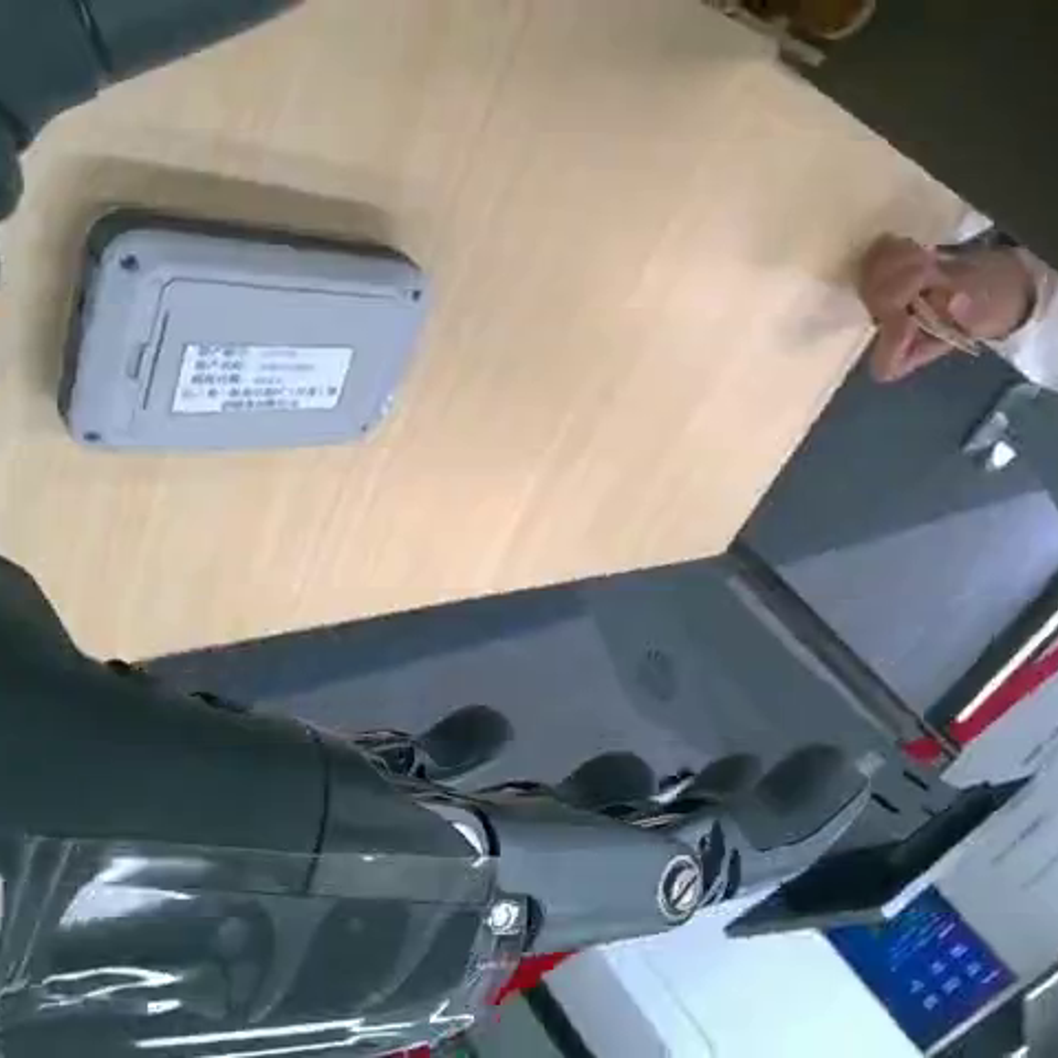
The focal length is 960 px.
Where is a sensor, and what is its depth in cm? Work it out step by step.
Pixel: (241, 329)
Opposite edges: (73, 322), (407, 367)
Apparent size = sqrt((407 - 73)**2 + (367 - 322)**2) = 337 px
Actual size ~ 12.6 cm
Depth = focal length * actual size / apparent size = 960 * 12.6 / 337 = 35.9 cm
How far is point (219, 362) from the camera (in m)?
0.338
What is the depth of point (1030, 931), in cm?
733.7
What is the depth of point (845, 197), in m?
0.565
